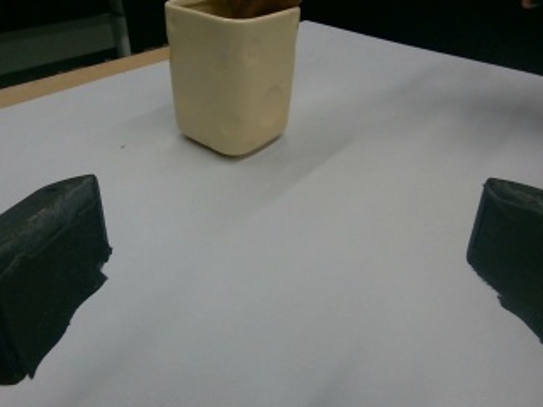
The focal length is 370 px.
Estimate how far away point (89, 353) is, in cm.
17.4
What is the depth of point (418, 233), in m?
0.251
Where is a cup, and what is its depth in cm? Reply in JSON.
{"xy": [233, 60], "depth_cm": 25.4}
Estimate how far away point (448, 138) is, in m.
0.363
